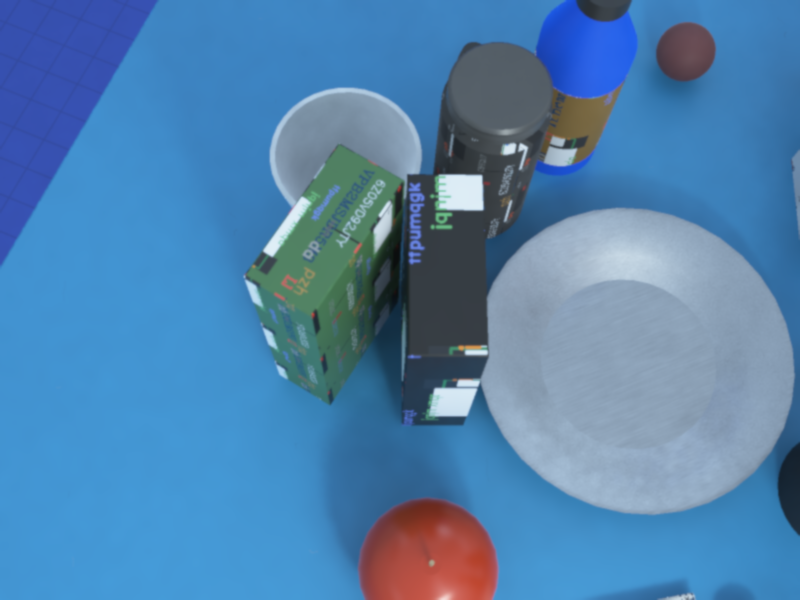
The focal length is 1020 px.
* **depth of the ball at (x=685, y=51):** 0.685 metres
* **depth of the jar at (x=495, y=125):** 0.539 metres
* **depth of the point at (x=532, y=327):** 0.651 metres
